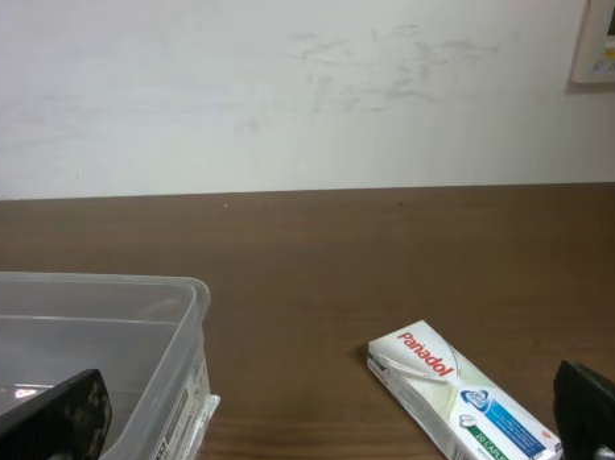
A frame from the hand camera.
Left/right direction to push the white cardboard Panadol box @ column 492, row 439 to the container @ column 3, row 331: left.
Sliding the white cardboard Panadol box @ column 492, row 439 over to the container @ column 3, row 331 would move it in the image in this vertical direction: up.
